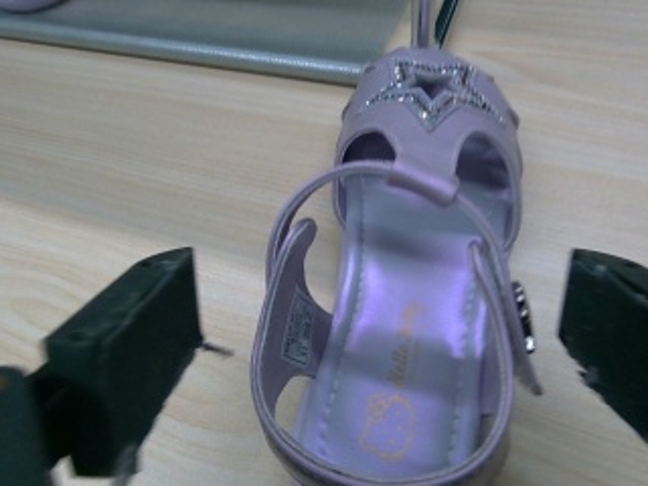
- What's the distance to pixel (337, 237) from the camera position?
- I'd estimate 0.178 m.
- distance from camera to the sandal at (408, 304)?
- Roughly 0.147 m.
- depth of pixel (389, 389)
- It's about 0.135 m away.
- Depth order question: does pixel (373, 278) come after pixel (193, 31) going away from the camera?
- nope
